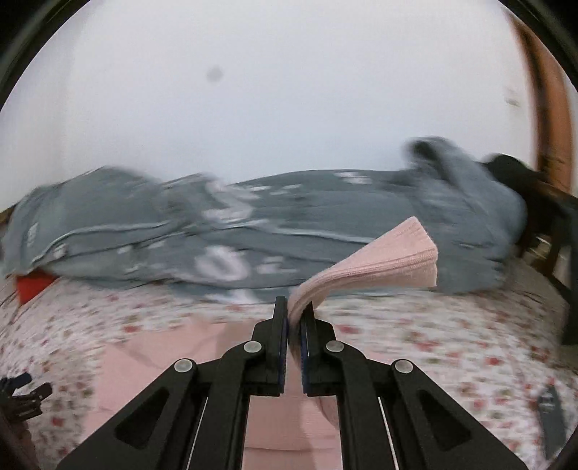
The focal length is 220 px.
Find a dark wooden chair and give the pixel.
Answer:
[553,224]

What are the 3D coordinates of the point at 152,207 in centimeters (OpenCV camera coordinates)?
(-34.0, -9.3, 45.6)

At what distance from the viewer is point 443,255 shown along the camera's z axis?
0.392 meters

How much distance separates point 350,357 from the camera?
71 mm

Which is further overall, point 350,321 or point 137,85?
point 137,85

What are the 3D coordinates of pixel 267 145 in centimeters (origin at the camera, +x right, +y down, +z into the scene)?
(-8.0, -31.4, 64.4)

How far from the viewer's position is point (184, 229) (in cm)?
44.2

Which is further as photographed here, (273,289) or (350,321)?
(273,289)

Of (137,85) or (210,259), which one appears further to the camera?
(137,85)

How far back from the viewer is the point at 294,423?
20.3 cm

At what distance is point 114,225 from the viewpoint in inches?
15.63

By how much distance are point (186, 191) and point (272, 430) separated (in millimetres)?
463

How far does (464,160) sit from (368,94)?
1.241 feet

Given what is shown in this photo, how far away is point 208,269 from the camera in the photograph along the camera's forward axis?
0.410 metres

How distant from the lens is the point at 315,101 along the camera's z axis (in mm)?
587

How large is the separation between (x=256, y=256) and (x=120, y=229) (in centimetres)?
33.5

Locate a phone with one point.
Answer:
(551,416)

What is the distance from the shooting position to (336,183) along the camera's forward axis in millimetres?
589

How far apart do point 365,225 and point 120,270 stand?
556 mm
